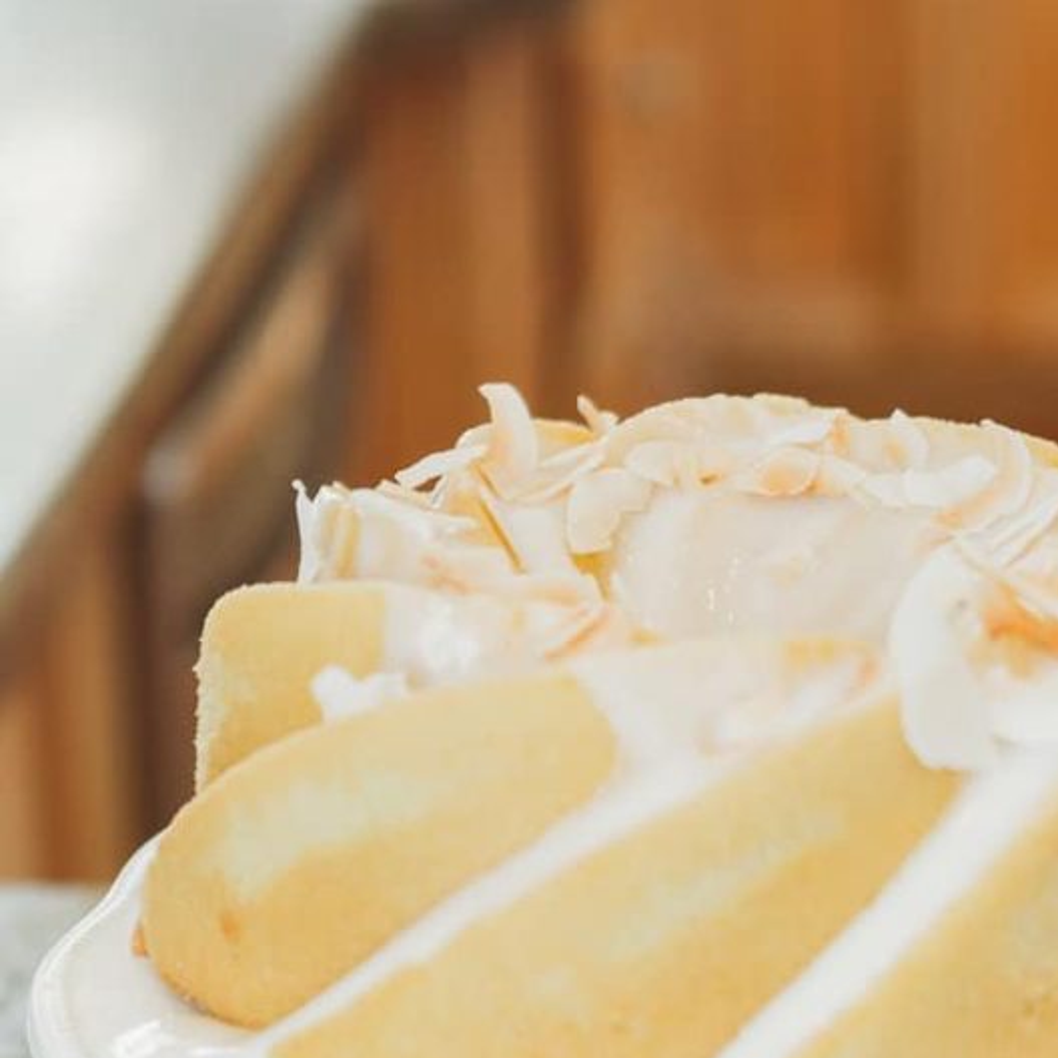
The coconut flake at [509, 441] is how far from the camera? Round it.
95 cm
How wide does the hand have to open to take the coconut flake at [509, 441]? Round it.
1 cm
